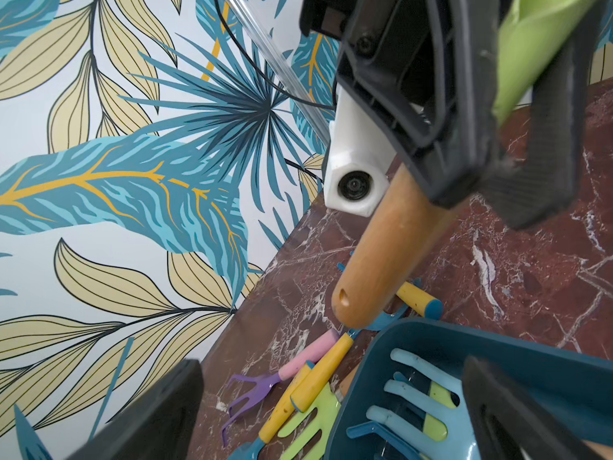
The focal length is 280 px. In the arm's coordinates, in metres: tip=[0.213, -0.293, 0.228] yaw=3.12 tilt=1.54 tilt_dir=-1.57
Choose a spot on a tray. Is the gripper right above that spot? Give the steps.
Tray: at (534, 350)
Where the gripper would land: below the image
Offset right in the image ~ 0.073 m
Offset up in the image ~ 0.071 m
Image right, in the arm's axes = (cos(yaw), sin(yaw)) = (cos(3.12), sin(3.12)) = (-1.000, 0.022)
Image up, in the arm's axes = (-sin(yaw), cos(yaw)) = (-0.022, -1.000)
Move = offset right * image right + offset up * image up = 0.073 * (-1.000, 0.022) + 0.071 * (-0.022, -1.000) = (-0.075, -0.069) m
New position = tip + move = (0.213, -0.293) + (-0.075, -0.069) = (0.138, -0.362) m
Distance to move = sqrt((-0.075)**2 + (-0.069)**2) = 0.102 m
Lined up (within 0.02 m)? 0.102 >= 0.02, so no
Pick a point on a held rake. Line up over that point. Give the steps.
Held rake: at (385, 257)
Where the gripper would land: below the image
Offset right in the image ~ 0.033 m
Offset up in the image ~ 0.019 m
Image right, in the arm's axes = (cos(yaw), sin(yaw)) = (cos(3.12), sin(3.12)) = (-1.000, 0.022)
Image up, in the arm's axes = (-sin(yaw), cos(yaw)) = (-0.022, -1.000)
Move = offset right * image right + offset up * image up = 0.033 * (-1.000, 0.022) + 0.019 * (-0.022, -1.000) = (-0.033, -0.018) m
New position = tip + move = (0.213, -0.293) + (-0.033, -0.018) = (0.180, -0.311) m
Distance to move = sqrt((-0.033)**2 + (-0.018)**2) = 0.038 m
Lined up already (within 0.02 m)? 0.038 >= 0.02, so no
